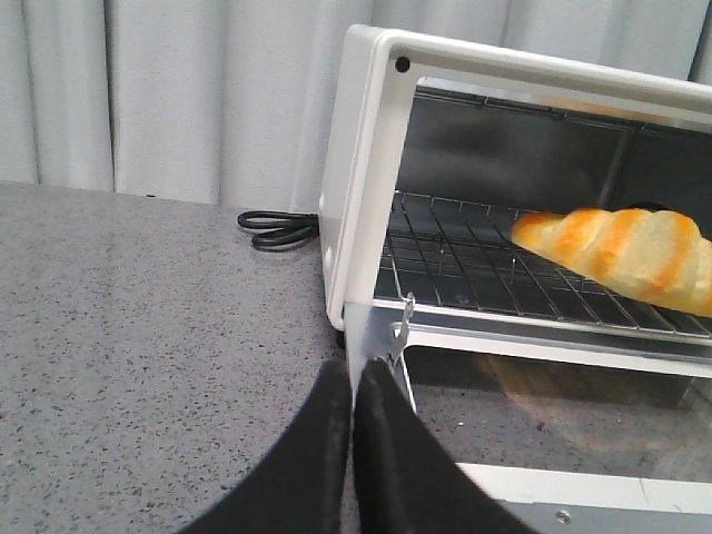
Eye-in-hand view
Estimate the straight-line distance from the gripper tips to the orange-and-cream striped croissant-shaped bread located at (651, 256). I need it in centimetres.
Roughly 27.6 cm.
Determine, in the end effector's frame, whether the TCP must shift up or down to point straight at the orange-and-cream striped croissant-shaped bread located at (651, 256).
Down.
